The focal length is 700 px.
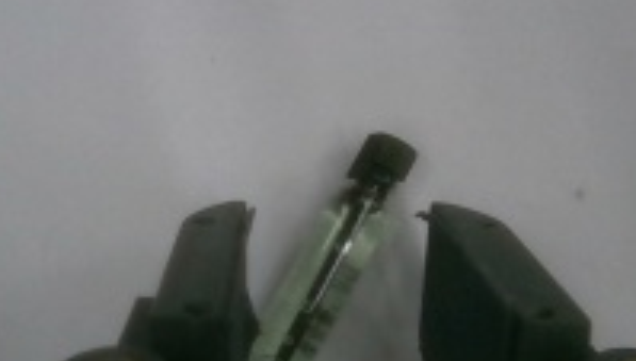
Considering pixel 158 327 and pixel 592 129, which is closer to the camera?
pixel 158 327

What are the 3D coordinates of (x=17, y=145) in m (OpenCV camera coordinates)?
(-0.052, -0.006, 0.117)

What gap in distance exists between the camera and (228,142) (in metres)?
0.118

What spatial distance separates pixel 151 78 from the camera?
4.69 inches

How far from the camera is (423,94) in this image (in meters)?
0.120

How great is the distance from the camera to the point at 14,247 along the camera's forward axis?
0.114 m

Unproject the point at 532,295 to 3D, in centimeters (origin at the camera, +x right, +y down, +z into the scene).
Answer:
(2.2, 1.2, 7.4)

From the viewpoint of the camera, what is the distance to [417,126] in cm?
11.9

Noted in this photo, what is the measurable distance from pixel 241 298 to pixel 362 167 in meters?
0.037

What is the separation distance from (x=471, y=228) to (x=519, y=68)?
45mm

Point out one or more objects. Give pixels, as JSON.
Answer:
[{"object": "small clear vial", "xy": [324, 292]}]

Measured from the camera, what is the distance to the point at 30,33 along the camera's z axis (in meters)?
0.119

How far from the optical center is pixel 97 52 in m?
0.119

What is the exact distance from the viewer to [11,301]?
113mm

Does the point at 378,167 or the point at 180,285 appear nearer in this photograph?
the point at 180,285

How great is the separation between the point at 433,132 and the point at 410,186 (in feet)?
0.033

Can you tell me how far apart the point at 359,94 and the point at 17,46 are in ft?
0.197
